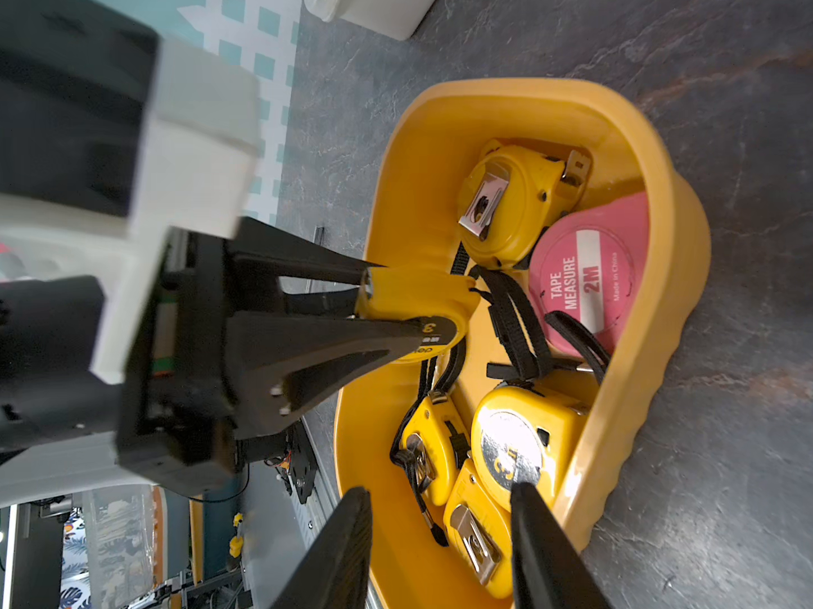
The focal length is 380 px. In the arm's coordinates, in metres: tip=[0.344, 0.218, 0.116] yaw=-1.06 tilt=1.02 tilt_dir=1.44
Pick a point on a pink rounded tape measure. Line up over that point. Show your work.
Pink rounded tape measure: at (589, 257)
Where the gripper would land: (628, 447)
Offset right in the picture: about -0.006 m
Offset up in the picture: about 0.072 m
Picture right, in the arm's axes = (cos(yaw), sin(yaw)) = (cos(-1.06), sin(-1.06)) = (0.489, -0.872)
Picture up, in the arm's axes = (-sin(yaw), cos(yaw)) = (0.872, 0.489)
Move = offset right * picture right + offset up * picture up = -0.006 * (0.489, -0.872) + 0.072 * (0.872, 0.489) = (0.060, 0.040) m
New position = tip + move = (0.344, 0.218) + (0.060, 0.040) = (0.404, 0.258) m
Distance to move = sqrt(0.060^2 + 0.040^2) = 0.072 m
Already lined up (within 0.02 m)? 0.072 >= 0.02, so no
